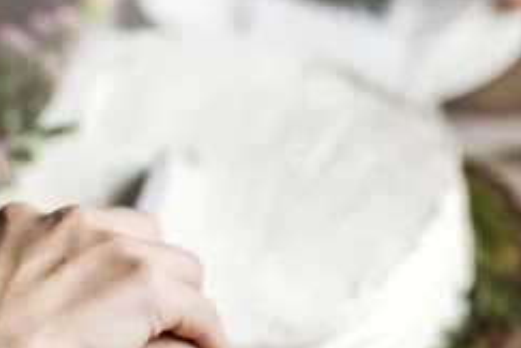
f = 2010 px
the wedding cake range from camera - 101.9 cm
